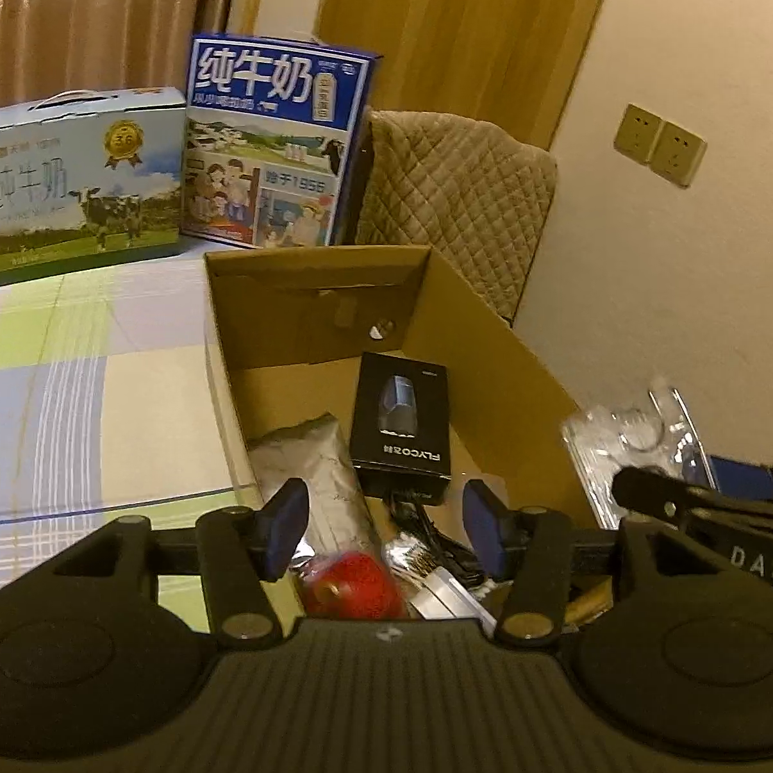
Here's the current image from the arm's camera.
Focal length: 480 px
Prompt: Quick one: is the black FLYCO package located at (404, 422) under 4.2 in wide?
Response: Yes

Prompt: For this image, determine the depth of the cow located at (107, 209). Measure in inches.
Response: 18.2 in

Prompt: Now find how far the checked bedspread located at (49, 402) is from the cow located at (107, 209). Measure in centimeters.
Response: 24.4 cm

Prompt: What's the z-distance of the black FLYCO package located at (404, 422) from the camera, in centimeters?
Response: 37.6 cm

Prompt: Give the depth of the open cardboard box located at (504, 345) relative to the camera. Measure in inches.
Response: 14.3 in

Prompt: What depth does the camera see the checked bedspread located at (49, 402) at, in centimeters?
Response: 35.0 cm

